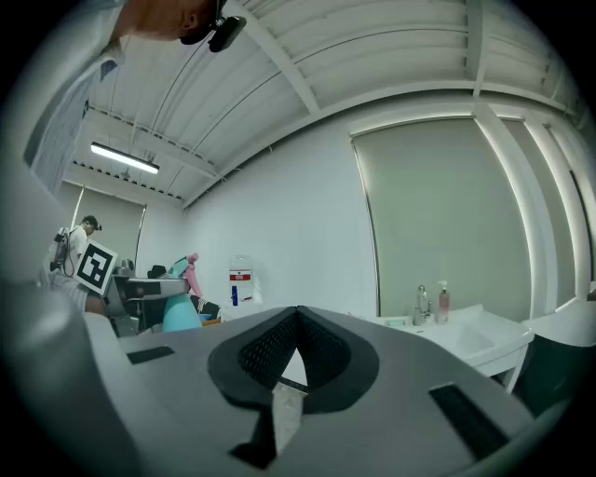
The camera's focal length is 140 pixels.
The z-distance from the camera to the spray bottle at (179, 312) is 0.18m.
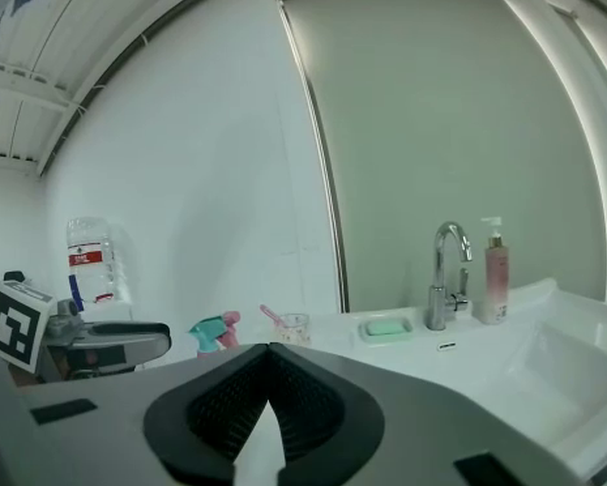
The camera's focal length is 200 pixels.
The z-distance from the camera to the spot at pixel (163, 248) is 0.71m.
